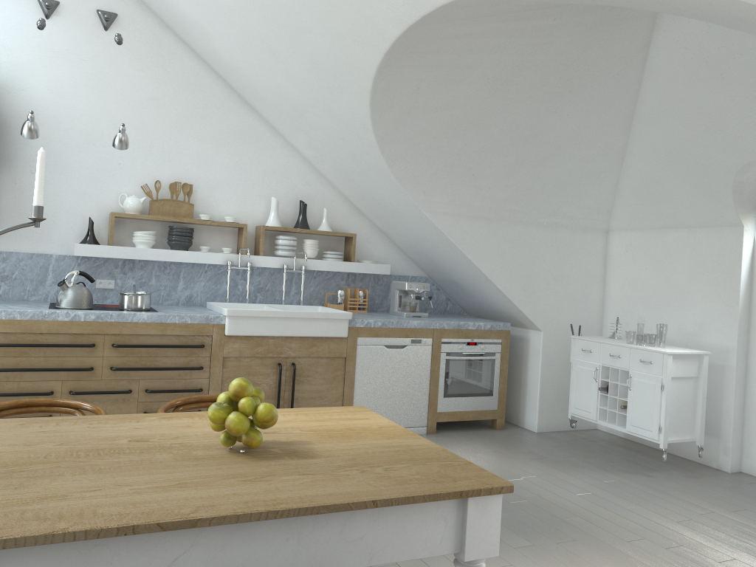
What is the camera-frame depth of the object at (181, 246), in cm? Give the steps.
Edges: (167, 244), (192, 244)
Actual size across the view: about 20.5 cm
Apparent size = 192 - 167 = 25 px
Focal length: about 650 px
Depth = focal length * actual size / apparent size = 650 * 20.5 / 25 = 533.0 cm
